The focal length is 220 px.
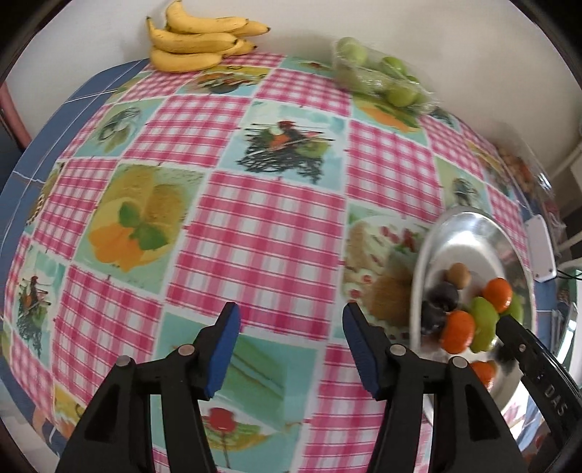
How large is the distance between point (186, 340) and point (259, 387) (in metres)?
0.061

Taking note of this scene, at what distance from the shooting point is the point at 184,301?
0.481ft

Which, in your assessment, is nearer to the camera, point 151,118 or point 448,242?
point 448,242

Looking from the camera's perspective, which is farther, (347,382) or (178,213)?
(178,213)

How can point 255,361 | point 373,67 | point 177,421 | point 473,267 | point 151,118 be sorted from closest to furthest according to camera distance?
point 177,421 → point 255,361 → point 473,267 → point 151,118 → point 373,67

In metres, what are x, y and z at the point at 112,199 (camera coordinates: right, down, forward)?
(-0.176, -0.051, 0.167)

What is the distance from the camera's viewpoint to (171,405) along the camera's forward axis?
0.047 metres

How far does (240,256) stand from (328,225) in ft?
0.246

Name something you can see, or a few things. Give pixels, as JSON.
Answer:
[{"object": "bananas", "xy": [204, 39]}]

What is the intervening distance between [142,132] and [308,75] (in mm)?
260

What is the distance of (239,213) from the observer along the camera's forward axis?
176 mm

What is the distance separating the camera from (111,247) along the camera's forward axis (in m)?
0.151

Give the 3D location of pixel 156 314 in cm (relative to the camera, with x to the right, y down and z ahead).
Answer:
(-9.9, 4.8, 14.0)

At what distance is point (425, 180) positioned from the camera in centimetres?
21.8

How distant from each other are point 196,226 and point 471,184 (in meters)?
0.353

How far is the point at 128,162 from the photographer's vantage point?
0.183 m

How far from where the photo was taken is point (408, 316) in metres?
0.162

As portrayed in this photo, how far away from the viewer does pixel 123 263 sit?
5.85 inches
